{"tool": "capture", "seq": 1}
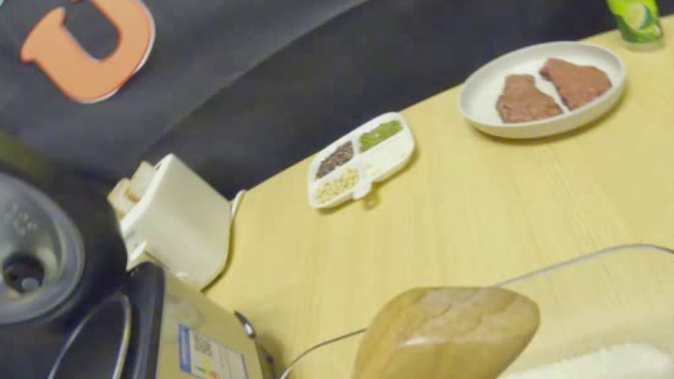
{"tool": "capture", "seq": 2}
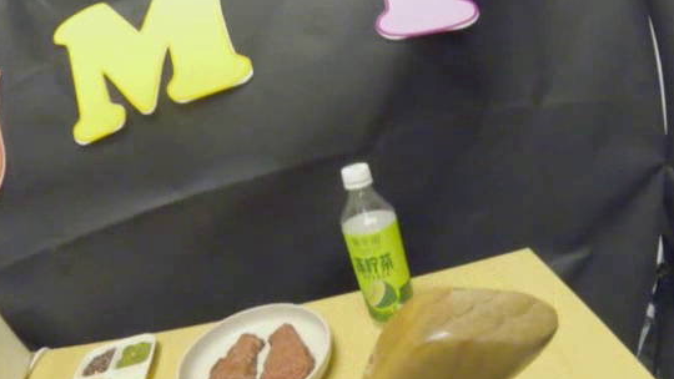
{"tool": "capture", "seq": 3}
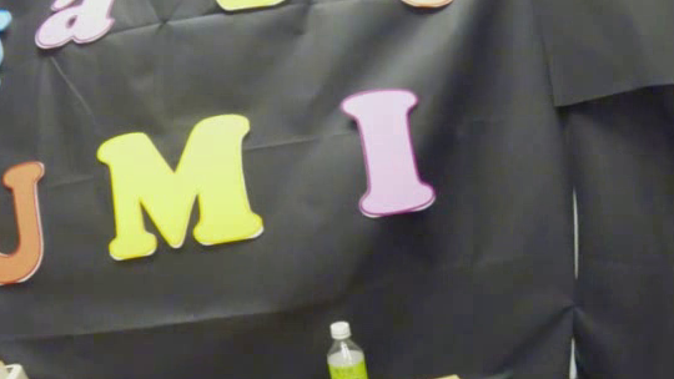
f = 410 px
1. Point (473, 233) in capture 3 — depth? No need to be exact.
0.87 metres
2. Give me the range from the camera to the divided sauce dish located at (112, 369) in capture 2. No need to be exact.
0.47 metres
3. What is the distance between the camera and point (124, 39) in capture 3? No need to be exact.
0.82 metres
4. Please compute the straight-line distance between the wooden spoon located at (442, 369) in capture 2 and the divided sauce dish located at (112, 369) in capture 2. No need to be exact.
0.59 metres
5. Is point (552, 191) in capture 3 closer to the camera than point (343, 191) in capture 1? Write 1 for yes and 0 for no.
0
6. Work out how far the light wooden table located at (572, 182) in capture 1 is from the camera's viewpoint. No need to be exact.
0.31 metres
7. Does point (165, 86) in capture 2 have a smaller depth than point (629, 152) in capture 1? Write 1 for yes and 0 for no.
0
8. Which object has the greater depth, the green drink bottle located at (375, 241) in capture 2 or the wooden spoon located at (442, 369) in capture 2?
the green drink bottle
